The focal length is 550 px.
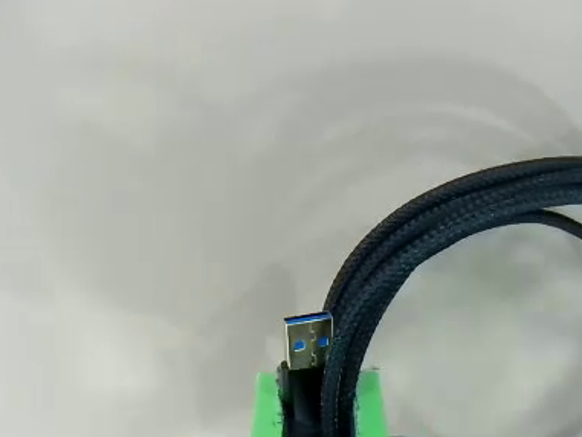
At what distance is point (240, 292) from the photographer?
17.8cm

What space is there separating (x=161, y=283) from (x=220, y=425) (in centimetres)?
5.6

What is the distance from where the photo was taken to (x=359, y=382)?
0.451 feet

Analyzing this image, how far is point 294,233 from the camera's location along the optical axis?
174 millimetres

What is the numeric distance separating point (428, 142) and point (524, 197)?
43 millimetres

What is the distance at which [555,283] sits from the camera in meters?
0.177

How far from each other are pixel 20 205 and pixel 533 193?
158 millimetres

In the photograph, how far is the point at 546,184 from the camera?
0.134 m

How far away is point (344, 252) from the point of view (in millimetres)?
175

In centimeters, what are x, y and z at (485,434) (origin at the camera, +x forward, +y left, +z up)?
(18.9, -7.3, -8.1)

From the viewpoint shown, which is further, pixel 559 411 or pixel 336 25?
pixel 559 411

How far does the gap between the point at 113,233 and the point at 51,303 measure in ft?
0.117

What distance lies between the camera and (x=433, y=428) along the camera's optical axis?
18.8 centimetres

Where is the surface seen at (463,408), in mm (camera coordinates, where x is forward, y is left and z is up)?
(186, -63, -69)

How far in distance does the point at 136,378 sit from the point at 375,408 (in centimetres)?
9.4

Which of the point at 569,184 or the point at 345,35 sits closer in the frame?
the point at 569,184

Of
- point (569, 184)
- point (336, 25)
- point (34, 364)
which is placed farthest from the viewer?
point (34, 364)

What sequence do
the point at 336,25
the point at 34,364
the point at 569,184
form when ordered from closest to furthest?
the point at 569,184
the point at 336,25
the point at 34,364

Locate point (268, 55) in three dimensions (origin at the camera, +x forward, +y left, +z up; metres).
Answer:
(0.163, 0.007, 0.049)

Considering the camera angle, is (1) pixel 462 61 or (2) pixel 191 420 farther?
(2) pixel 191 420

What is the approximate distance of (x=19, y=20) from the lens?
16.0cm

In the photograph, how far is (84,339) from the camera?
18.1 centimetres

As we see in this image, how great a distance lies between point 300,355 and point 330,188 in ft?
0.189
